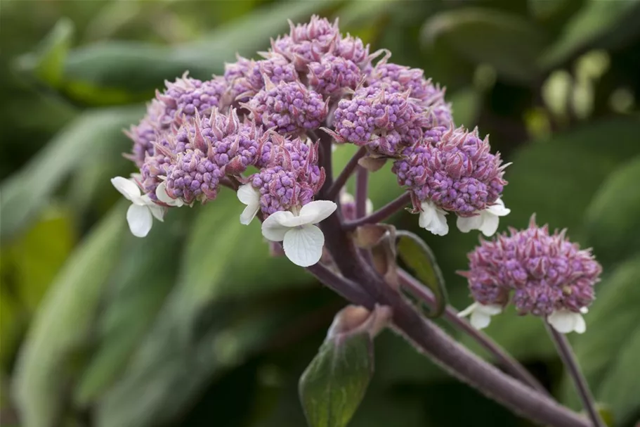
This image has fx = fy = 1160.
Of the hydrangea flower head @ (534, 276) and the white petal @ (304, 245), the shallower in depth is the white petal.
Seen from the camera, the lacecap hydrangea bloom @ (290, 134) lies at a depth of 41.5 cm.
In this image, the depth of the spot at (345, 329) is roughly 45.9 cm.
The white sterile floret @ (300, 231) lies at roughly 39.0 cm from the camera.
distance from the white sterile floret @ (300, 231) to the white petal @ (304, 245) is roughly 0.6 cm
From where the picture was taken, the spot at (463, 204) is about 40.3 cm away.
